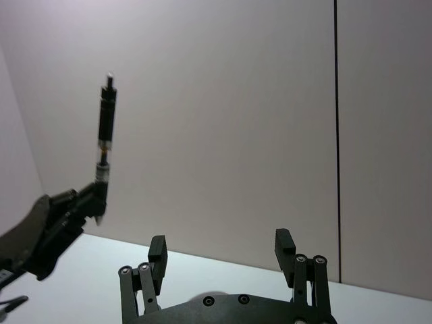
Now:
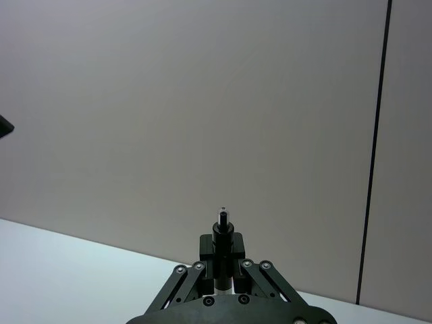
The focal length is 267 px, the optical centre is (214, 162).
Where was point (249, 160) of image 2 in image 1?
[247, 174]
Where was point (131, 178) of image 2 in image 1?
[159, 191]
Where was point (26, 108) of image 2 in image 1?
[76, 140]
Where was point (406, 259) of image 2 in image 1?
[370, 245]
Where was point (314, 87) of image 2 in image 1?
[290, 119]
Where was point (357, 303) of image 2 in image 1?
[340, 281]
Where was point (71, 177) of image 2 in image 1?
[112, 192]
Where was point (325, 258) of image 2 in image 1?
[311, 248]
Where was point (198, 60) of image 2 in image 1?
[204, 102]
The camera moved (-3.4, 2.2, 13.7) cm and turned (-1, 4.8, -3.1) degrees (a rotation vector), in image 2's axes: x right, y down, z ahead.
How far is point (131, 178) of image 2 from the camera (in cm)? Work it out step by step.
Match in image 1: (159, 191)
Lens distortion: small
With the camera's turn undone = (159, 191) rotated by (1, -4.8, 3.1) degrees = (134, 183)
Parallax in y = 183 - 178 = 5 px, too small to triangulate
Depth by eye ≈ 54.5 cm
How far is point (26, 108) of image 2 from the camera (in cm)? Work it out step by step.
Match in image 1: (76, 140)
Lens distortion: small
With the camera's turn undone = (76, 140) rotated by (1, -4.8, 3.1) degrees = (48, 126)
Parallax in x = 48 - 26 = 22 px
Pixels from centre = 48 - 214 = -166 px
Depth = (focal length × move right - pixels from centre × move ahead) / parallax = (267 × (-3.4) - (-166) × 13.7) / 22 = (-907.8 - (-2274.2)) / 22 = 1366.4 / 22 = 62.1 cm
